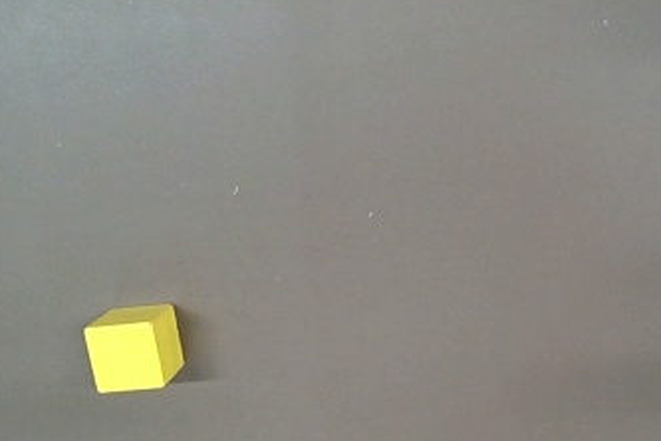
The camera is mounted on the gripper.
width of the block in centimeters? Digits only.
6.5
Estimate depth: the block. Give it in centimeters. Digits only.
54.0
